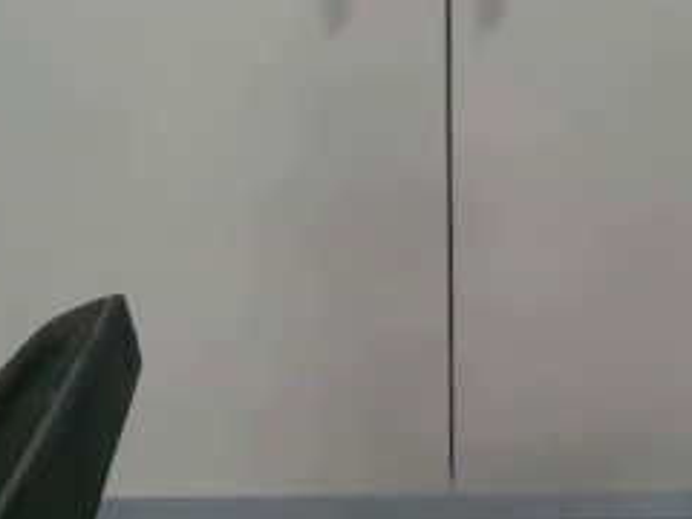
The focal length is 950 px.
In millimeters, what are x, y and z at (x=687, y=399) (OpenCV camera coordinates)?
(255, 104, 668)

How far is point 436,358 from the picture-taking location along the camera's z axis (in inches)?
25.56

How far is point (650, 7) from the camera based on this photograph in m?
0.491

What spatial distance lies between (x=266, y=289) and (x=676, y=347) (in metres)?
0.287

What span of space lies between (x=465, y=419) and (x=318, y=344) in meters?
0.132

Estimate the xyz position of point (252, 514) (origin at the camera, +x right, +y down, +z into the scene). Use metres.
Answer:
(-0.083, 0.227, 0.816)

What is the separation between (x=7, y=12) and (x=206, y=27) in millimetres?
102

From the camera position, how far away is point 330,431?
69.8cm

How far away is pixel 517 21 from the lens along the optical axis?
0.500 m

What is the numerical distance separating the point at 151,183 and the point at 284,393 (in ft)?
0.623

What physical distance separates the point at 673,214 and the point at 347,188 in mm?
202

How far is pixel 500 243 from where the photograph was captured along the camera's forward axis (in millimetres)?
587

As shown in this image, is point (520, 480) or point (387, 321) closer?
point (387, 321)

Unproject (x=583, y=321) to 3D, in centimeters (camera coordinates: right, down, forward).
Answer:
(16.3, 4.2, 62.4)

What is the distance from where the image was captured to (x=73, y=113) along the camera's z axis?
54.6 cm

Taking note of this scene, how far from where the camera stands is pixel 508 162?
1.812 ft

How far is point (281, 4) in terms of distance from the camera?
0.500 meters

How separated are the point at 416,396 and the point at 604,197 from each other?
206 mm

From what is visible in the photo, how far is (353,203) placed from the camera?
573 mm

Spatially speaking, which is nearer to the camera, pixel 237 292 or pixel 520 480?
pixel 237 292
